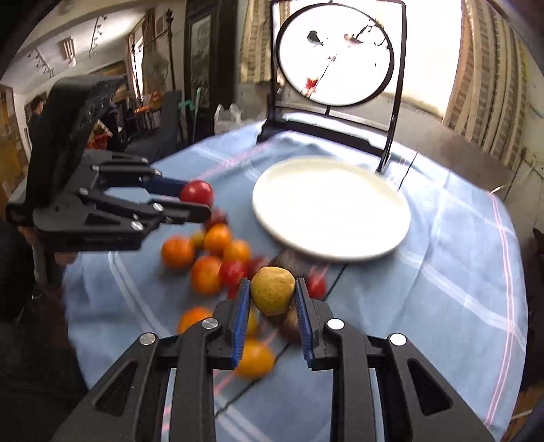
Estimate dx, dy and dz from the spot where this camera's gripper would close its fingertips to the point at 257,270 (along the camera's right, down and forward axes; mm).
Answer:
(-18, 5, 91)

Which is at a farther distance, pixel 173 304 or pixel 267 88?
pixel 267 88

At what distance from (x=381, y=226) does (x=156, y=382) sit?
0.331 m

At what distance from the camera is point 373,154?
439 millimetres

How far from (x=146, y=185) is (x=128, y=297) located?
0.153m

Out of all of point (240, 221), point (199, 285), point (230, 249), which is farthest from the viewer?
point (240, 221)

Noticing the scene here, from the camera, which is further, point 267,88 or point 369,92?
point 267,88

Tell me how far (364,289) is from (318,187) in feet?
0.701

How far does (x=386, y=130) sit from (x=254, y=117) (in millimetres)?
1302

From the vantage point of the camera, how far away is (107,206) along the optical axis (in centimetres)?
10.8

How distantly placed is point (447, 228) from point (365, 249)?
0.221 metres

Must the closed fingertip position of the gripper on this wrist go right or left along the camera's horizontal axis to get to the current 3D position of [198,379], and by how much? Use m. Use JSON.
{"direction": "left", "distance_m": 0.022}

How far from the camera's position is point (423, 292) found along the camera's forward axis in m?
0.220

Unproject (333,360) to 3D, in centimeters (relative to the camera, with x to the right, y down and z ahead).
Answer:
(2.1, 4.5, 6.1)

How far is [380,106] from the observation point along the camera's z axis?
2.854 ft

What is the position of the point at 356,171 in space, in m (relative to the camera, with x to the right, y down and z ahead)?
(0.166, -0.119, 0.384)

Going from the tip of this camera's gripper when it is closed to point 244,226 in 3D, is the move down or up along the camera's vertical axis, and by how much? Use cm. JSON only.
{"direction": "up", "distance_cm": 4.4}

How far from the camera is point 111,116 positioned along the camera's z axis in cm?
185.8

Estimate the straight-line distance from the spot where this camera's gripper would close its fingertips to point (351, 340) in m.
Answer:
0.071

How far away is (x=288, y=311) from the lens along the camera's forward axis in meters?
0.195

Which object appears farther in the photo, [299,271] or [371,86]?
[371,86]

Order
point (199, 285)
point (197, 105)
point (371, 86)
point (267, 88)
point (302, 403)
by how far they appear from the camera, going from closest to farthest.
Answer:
1. point (302, 403)
2. point (199, 285)
3. point (371, 86)
4. point (267, 88)
5. point (197, 105)

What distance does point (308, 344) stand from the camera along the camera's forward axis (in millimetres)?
69

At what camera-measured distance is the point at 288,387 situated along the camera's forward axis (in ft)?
0.510

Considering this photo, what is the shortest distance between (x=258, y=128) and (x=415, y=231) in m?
0.560

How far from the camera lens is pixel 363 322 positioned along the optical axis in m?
0.191

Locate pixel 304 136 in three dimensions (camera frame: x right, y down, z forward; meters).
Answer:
(0.093, -0.286, 0.579)
